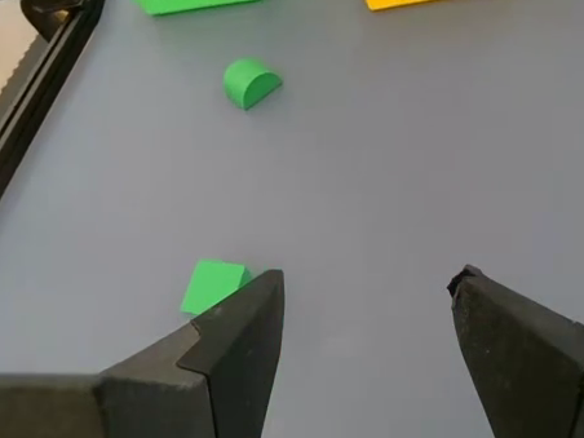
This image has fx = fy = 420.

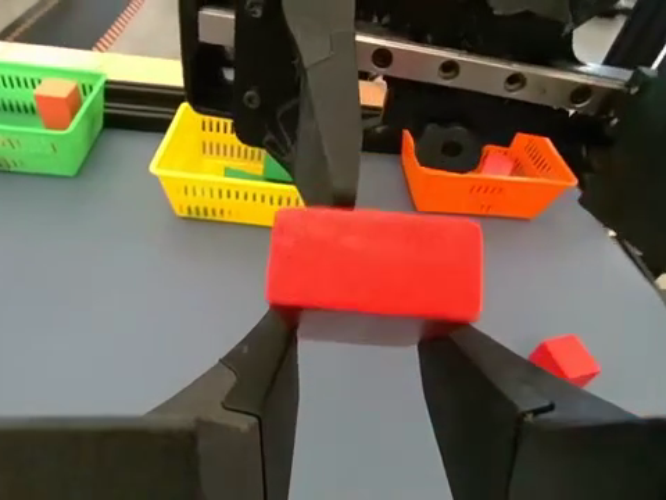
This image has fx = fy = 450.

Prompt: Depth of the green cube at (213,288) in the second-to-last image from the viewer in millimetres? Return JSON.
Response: {"value_mm": 224}

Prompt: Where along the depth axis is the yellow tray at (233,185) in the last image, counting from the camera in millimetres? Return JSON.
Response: {"value_mm": 353}

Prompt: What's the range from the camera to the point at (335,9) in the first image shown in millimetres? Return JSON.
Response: {"value_mm": 362}

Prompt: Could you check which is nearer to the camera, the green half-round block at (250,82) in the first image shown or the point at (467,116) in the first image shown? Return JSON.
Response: {"value": "point at (467,116) in the first image shown"}

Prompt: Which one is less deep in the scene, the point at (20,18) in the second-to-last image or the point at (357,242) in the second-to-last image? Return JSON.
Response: {"value": "point at (357,242) in the second-to-last image"}

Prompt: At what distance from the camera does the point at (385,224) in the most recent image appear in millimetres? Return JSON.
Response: {"value_mm": 66}

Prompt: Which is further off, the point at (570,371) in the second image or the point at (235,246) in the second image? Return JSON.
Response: {"value": "point at (235,246) in the second image"}

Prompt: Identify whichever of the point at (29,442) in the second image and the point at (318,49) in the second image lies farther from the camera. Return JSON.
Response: {"value": "point at (318,49) in the second image"}

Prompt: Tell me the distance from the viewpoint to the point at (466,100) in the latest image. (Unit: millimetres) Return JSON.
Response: {"value_mm": 151}

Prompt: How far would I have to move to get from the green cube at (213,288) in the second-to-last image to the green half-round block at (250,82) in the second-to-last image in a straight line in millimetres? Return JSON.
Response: {"value_mm": 167}

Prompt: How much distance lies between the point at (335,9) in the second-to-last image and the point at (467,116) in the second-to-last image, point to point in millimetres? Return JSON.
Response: {"value_mm": 168}

